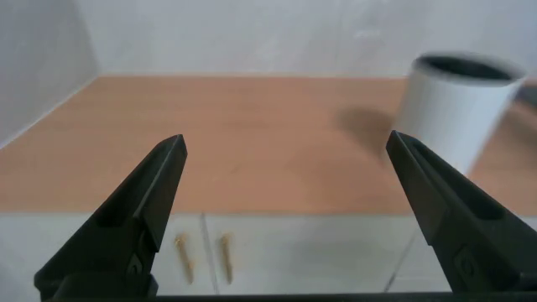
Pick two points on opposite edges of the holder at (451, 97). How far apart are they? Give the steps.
Physical span ~ 15.3 cm
Endpoints: (410, 73), (496, 124)
Span in the image = sqrt((496 - 410)**2 + (124 - 73)**2) = 100 px
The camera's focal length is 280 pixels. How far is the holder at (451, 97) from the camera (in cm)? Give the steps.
Depth = focal length * physical span / span in the image = 280 * 15.3 / 100 = 42.8 cm
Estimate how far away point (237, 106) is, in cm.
75.0
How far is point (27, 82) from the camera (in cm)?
63.9
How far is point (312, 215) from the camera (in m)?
0.458
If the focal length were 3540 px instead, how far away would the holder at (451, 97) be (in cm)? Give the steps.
Depth = focal length * physical span / span in the image = 3540 * 15.3 / 100 = 541.6 cm
